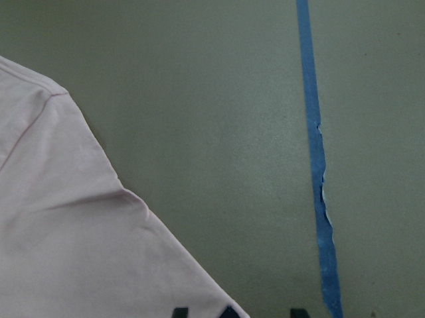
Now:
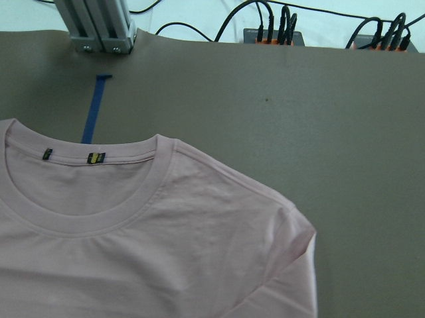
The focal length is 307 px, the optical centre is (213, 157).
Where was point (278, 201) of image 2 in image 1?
[44, 86]
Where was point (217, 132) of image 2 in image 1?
[5, 26]
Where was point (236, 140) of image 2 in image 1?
[24, 32]
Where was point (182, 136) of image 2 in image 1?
out of view
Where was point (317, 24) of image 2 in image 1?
out of view
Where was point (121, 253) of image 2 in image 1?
out of view
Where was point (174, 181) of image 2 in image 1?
out of view
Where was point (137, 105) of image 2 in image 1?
out of view
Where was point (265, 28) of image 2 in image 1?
out of view
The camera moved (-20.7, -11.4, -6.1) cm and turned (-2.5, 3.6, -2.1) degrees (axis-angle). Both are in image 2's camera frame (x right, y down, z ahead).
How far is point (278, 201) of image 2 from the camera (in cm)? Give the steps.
Match in image 1: (44, 86)
Lens distortion: small
Without the rotation = (44, 86) rotated by (2.5, -3.6, 2.1) degrees = (19, 62)
Disparity in x = 19 − 278 = -259 px
Pixels from centre = 19 − 213 = -194 px
Depth = (focal length × move right − pixels from centre × move ahead) / disparity = (307 × (-20.7) − (-194) × (-6.1)) / (-259) = (-6354.9 − 1183.4) / (-259) = -7538.3 / (-259) = 29.1 cm
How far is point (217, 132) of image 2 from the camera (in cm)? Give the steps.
Match in image 1: (5, 26)
Lens distortion: small
Without the rotation = (5, 26) rotated by (2.5, -3.6, 2.1) degrees = (-24, -5)
Disparity in x = -24 − 217 = -241 px
Pixels from centre = -24 − 213 = -237 px
Depth = (focal length × move right − pixels from centre × move ahead) / disparity = (307 × (-20.7) − (-237) × (-6.1)) / (-241) = (-6354.9 − 1445.7) / (-241) = -7800.6 / (-241) = 32.4 cm
